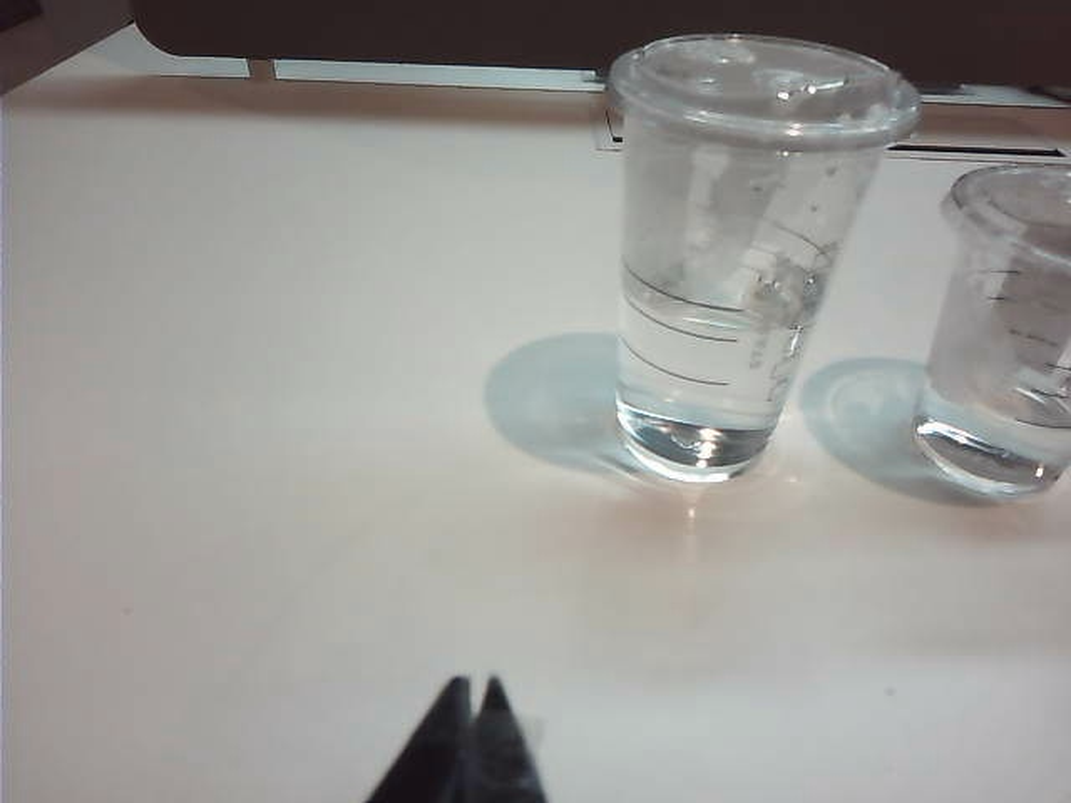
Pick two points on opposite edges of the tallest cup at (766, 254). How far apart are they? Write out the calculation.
Real size ≈ 14.6 cm
Opposite edges: (763, 38), (770, 437)
Size in pixels = √((770 - 763)² + (437 - 38)²) = 399 px
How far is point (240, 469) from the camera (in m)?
0.302
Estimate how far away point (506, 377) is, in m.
0.358
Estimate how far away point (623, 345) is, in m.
0.292
